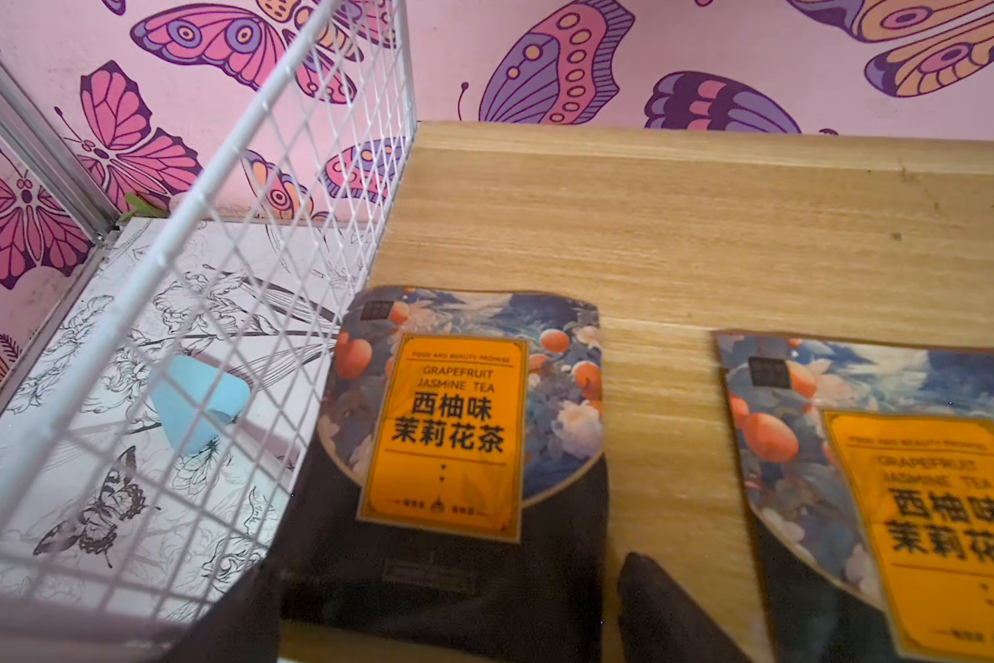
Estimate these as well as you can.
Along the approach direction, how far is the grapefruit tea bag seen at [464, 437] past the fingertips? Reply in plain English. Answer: The remaining forward travel before the fingers are even with the grapefruit tea bag seen at [464, 437] is 1.2 inches.
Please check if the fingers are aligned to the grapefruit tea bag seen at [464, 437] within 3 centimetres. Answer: yes
